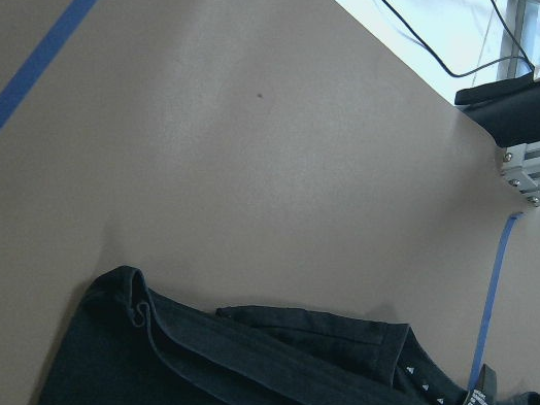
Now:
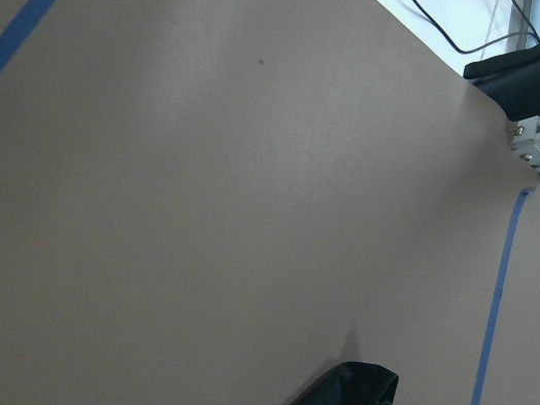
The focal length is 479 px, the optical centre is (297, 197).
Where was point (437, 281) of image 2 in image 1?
[427, 304]
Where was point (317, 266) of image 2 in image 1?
[312, 291]
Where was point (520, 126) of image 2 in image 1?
[509, 153]
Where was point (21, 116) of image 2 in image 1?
[32, 153]
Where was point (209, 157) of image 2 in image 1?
[210, 188]
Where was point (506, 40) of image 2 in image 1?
[498, 64]
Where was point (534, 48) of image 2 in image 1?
[522, 78]
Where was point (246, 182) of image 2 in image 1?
[245, 212]
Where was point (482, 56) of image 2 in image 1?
[474, 80]
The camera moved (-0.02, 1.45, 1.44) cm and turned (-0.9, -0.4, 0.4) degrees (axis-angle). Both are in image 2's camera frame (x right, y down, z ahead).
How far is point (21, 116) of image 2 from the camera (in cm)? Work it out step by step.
Match in image 1: (32, 153)
Lens distortion: small
Corrected for the turn = (32, 153) rotated by (0.9, 0.4, -0.4) degrees = (36, 147)
Disparity in y = 147 - 116 = 31 px
Pixels from centre = 147 - 197 = -50 px
Depth = (focal length · move down - pixels from centre · move ahead) / disparity = (479 · 1.45 - (-50) · 1.44) / 31 = (694.55 - (-72)) / 31 = 766.55 / 31 = 24.7 cm
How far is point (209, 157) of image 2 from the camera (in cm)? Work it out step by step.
Match in image 1: (210, 188)
Lens distortion: small
Corrected for the turn = (210, 188) rotated by (0.9, 0.4, -0.4) degrees = (213, 181)
Disparity in y = 181 - 157 = 24 px
Pixels from centre = 181 - 197 = -16 px
Depth = (focal length · move down - pixels from centre · move ahead) / disparity = (479 · 1.45 - (-16) · 1.44) / 24 = (694.55 - (-23.04)) / 24 = 717.59 / 24 = 29.9 cm
